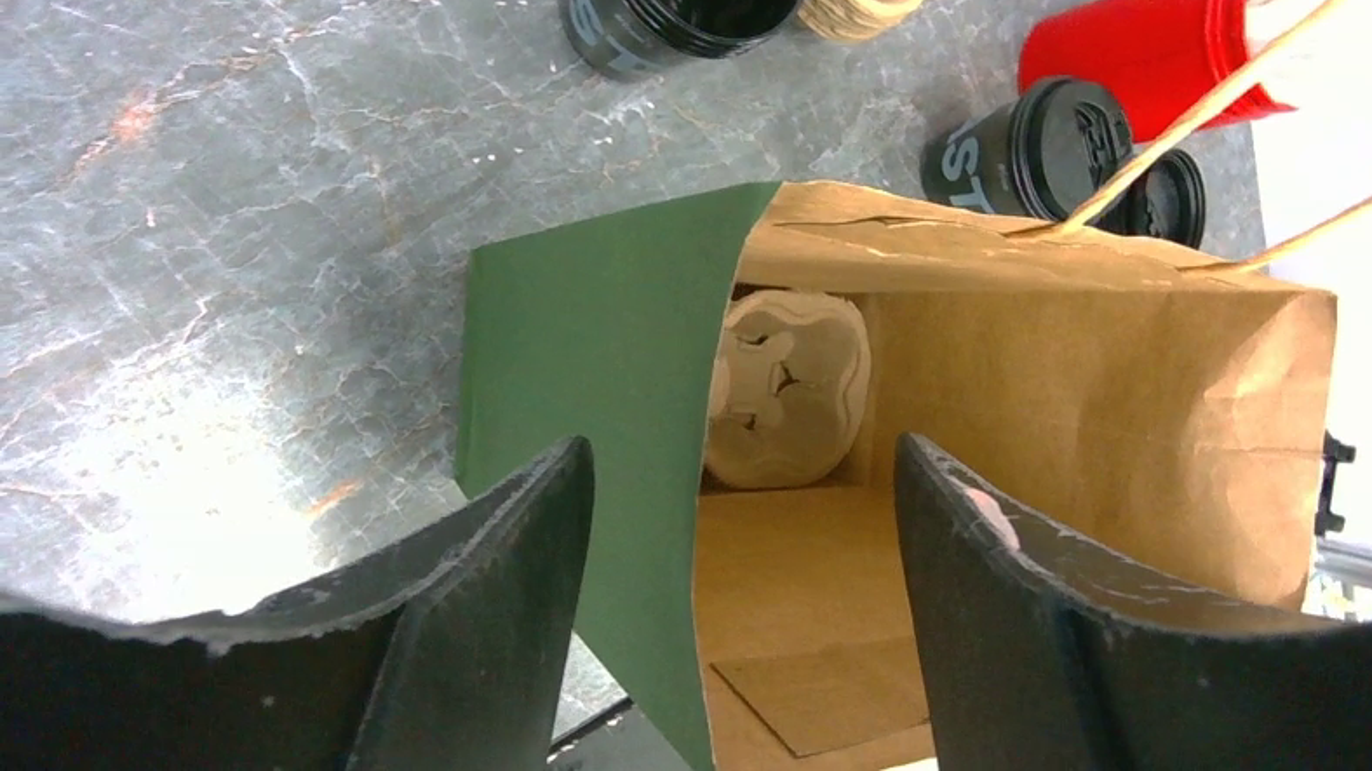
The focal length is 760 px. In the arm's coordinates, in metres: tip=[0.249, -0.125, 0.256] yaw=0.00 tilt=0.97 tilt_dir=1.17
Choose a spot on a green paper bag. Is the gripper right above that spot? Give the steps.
Green paper bag: at (1115, 378)
Where the gripper would land: (489, 385)
Offset right in the picture ≈ 0.198 m
Offset up in the picture ≈ 0.005 m
Picture right, in the arm's axes = (cos(yaw), sin(yaw)) = (cos(0.00), sin(0.00)) = (1.000, 0.000)
Picture up, in the arm's axes = (-sin(yaw), cos(yaw)) = (0.000, 1.000)
Move = offset right * picture right + offset up * picture up = 0.198 * (1.000, 0.000) + 0.005 * (0.000, 1.000) = (0.198, 0.005) m
New position = tip + move = (0.249, -0.125) + (0.198, 0.005) = (0.447, -0.120) m
Distance to move = sqrt(0.198^2 + 0.005^2) = 0.198 m
Lined up (within 0.02 m)? 0.198 >= 0.02, so no
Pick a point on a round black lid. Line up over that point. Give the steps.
Round black lid: at (1073, 134)
Where the gripper would land: (489, 385)
Offset right in the picture ≈ 0.295 m
Offset up in the picture ≈ 0.135 m
Picture right, in the arm's axes = (cos(yaw), sin(yaw)) = (cos(0.00), sin(0.00)) = (1.000, 0.000)
Picture up, in the arm's axes = (-sin(yaw), cos(yaw)) = (0.000, 1.000)
Move = offset right * picture right + offset up * picture up = 0.295 * (1.000, 0.000) + 0.135 * (0.000, 1.000) = (0.295, 0.135) m
New position = tip + move = (0.249, -0.125) + (0.295, 0.135) = (0.544, 0.010) m
Distance to move = sqrt(0.295^2 + 0.135^2) = 0.324 m
Lined up before the move (within 0.02 m)? 0.324 >= 0.02, so no
